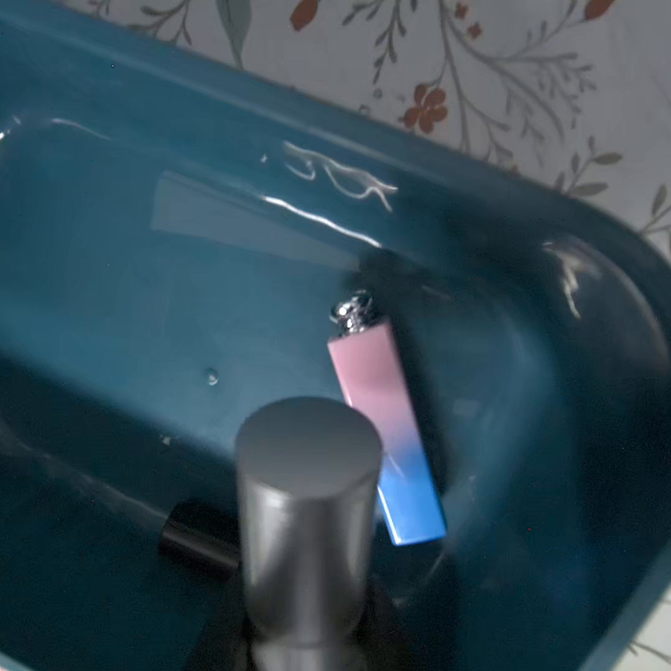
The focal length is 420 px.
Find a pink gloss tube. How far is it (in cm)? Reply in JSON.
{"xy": [363, 352], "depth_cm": 12.2}
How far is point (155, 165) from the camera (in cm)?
14.2
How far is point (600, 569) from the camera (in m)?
0.100
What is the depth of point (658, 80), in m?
0.117
